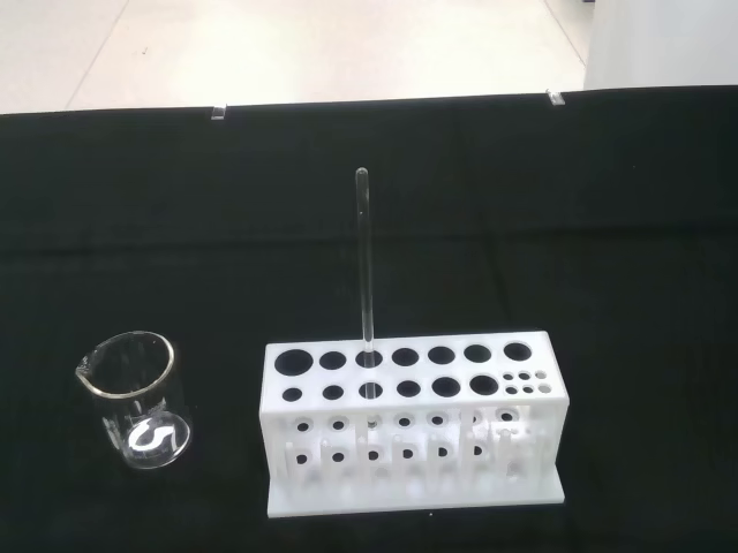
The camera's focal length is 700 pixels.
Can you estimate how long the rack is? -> Around 22.6 centimetres, longest side.
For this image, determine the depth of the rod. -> 50.8 centimetres or so.
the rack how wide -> That'd be about 13.2 centimetres.
